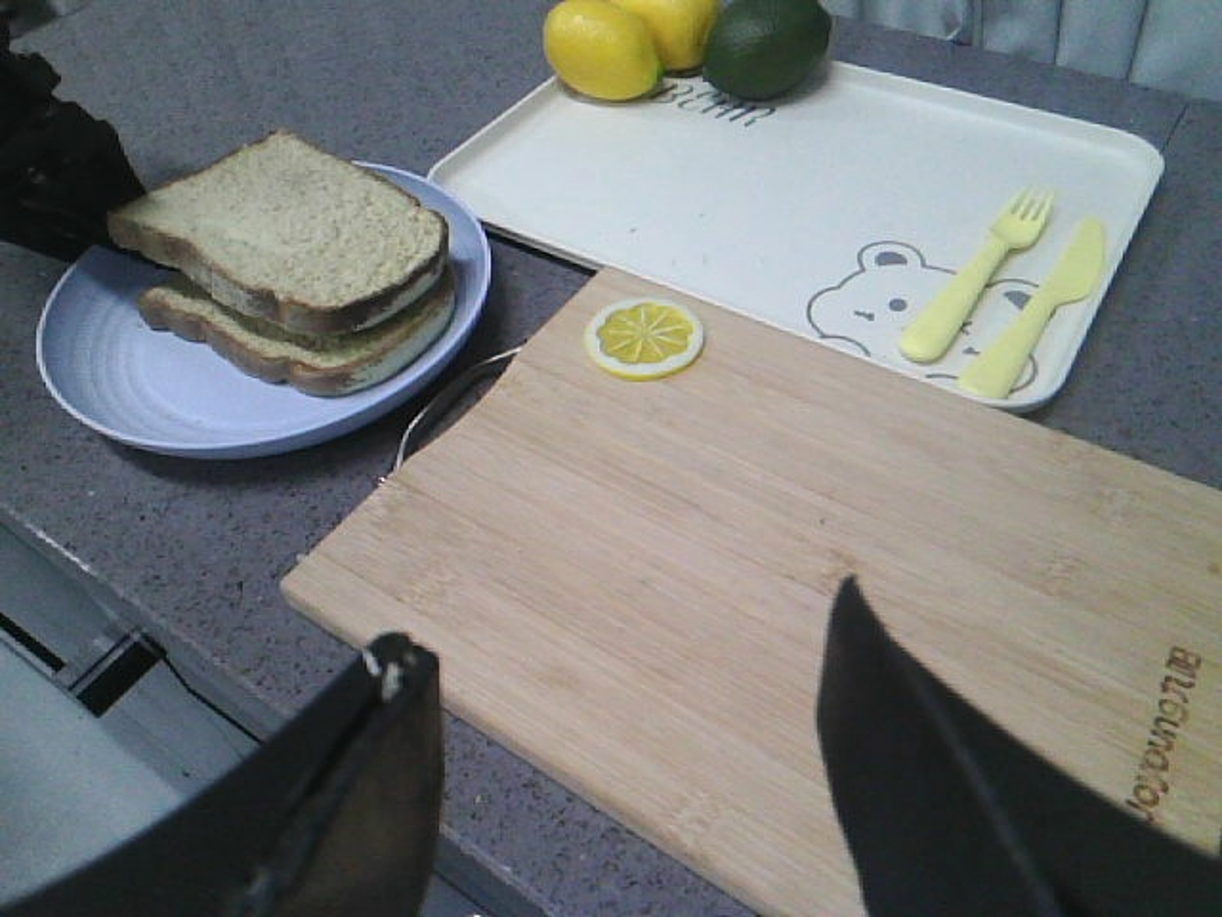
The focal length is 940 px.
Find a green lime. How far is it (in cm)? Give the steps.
Location: (766, 42)
Opposite edges: (707, 50), (825, 50)
Size in pixels = 825 - 707 = 118 px
Physical size ≈ 7.6 cm
Depth = focal length · physical size / size in pixels = 940 · 7.6 / 118 = 60.5 cm
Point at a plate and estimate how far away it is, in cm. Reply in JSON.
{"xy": [155, 390], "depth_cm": 47.3}
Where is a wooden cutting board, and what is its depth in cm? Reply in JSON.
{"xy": [617, 554], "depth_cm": 37.9}
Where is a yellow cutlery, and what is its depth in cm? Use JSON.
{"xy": [990, 373], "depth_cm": 44.9}
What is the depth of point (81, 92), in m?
0.70
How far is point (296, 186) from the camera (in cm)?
49.2
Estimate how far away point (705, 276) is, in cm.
51.8
